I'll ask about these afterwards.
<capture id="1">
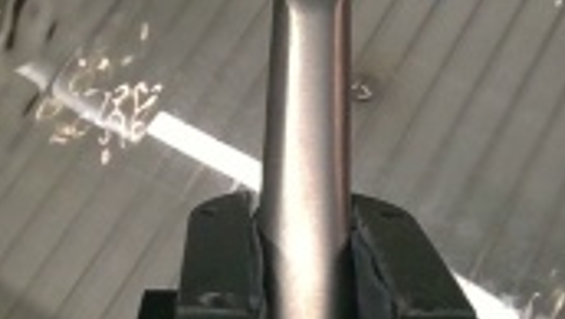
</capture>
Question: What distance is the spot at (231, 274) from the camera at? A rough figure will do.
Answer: 8 centimeters

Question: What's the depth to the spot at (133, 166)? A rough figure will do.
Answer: 19 centimeters

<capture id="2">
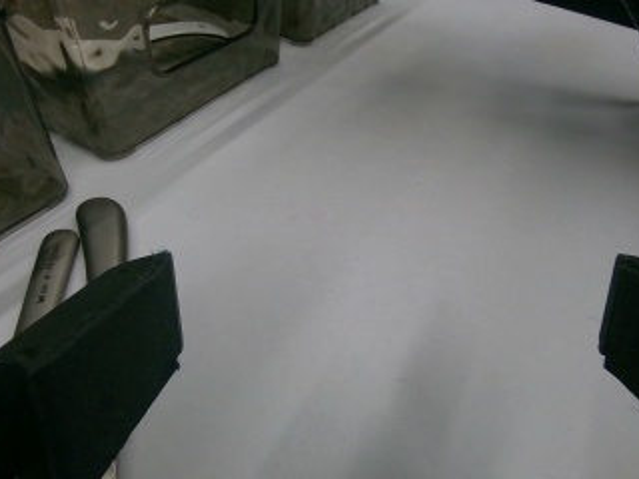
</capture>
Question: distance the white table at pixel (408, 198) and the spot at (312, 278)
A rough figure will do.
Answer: 7 centimeters

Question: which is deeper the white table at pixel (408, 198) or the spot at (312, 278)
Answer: the white table at pixel (408, 198)

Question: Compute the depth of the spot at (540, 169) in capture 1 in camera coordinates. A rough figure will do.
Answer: 19 centimeters

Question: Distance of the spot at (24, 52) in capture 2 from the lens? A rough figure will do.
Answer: 19 centimeters

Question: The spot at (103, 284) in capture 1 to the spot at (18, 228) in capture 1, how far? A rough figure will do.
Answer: 3 centimeters

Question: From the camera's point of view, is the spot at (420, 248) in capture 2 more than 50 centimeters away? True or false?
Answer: false

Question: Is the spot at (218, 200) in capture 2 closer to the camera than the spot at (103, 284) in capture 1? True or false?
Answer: false

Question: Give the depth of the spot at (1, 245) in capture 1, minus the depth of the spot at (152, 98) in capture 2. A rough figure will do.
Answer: -4 centimeters

